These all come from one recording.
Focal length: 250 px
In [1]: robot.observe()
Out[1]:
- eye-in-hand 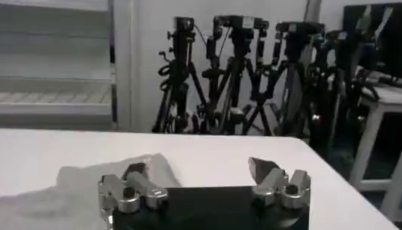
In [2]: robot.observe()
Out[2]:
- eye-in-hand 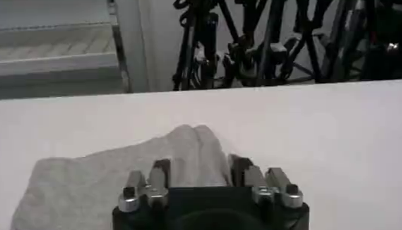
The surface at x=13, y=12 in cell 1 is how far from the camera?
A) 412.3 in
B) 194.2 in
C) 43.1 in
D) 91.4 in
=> C
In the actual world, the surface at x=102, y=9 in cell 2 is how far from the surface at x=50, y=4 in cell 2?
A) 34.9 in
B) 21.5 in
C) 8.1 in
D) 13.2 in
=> C
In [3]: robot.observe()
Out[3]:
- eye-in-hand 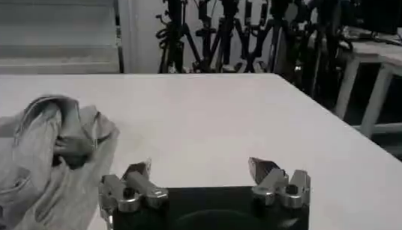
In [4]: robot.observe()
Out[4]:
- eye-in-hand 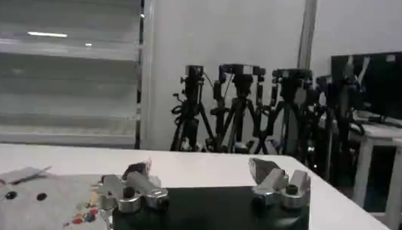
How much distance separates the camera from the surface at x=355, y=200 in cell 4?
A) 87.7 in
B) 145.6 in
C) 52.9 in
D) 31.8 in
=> C
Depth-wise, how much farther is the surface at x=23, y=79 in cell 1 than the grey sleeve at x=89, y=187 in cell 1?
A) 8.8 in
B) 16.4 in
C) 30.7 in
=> C
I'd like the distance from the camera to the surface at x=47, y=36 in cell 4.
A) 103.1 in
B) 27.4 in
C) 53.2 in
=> C
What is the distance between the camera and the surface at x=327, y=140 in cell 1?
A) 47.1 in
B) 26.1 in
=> A
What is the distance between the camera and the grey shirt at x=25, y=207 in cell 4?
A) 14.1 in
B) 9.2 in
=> A
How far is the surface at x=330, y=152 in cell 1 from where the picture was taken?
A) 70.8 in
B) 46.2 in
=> B
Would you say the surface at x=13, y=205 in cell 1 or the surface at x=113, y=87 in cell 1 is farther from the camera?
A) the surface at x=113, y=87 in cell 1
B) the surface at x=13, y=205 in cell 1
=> A
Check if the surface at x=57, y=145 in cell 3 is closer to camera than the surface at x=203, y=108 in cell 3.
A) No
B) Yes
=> B
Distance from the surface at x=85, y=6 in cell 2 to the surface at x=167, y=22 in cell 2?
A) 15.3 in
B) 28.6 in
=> A
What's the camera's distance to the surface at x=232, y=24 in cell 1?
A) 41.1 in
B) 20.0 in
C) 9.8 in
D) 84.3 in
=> A
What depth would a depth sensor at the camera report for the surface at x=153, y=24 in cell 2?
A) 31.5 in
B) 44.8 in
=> B
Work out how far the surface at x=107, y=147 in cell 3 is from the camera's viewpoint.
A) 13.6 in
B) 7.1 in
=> A
